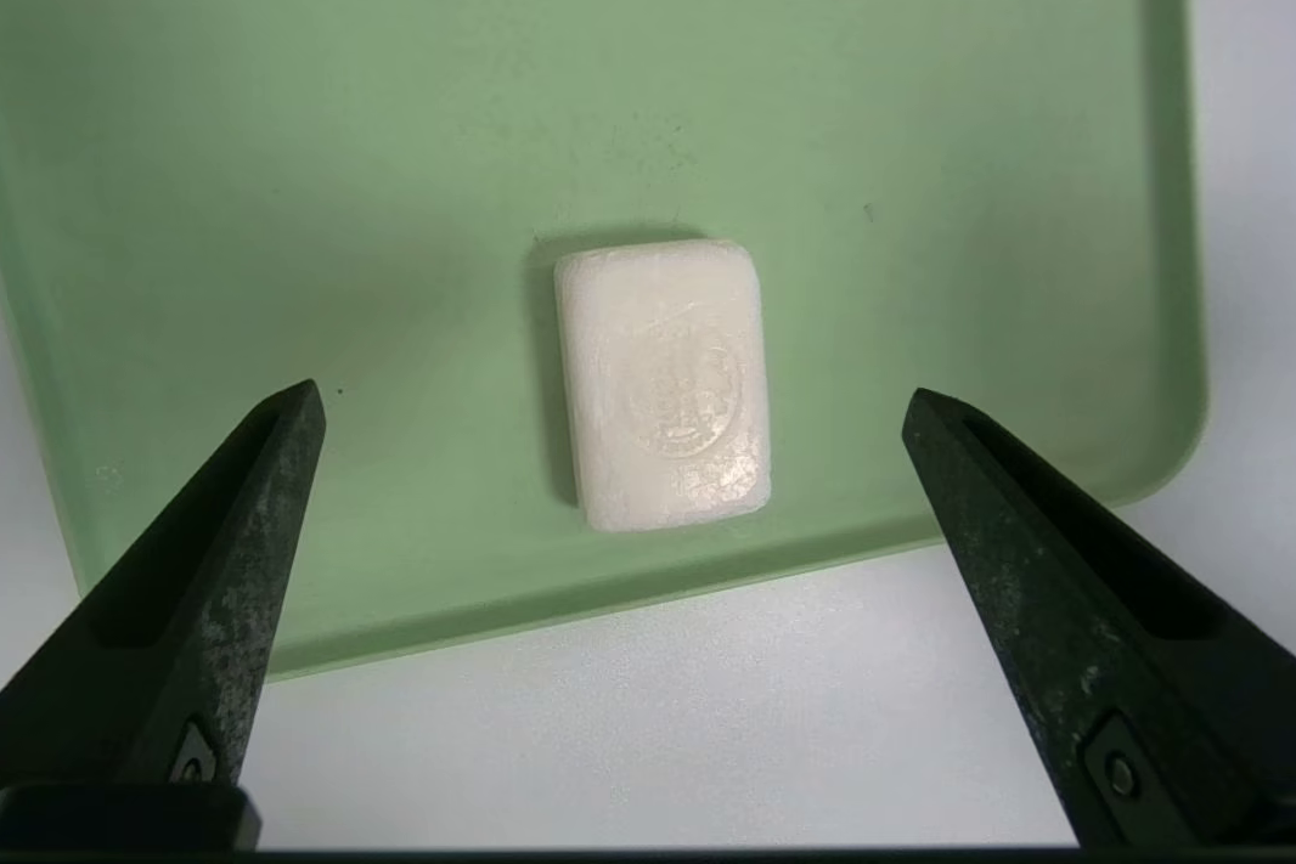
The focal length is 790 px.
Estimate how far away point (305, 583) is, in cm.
25.9
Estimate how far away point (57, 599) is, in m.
0.25
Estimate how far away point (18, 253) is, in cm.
23.7
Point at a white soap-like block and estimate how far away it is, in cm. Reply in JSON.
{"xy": [665, 385], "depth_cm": 23.4}
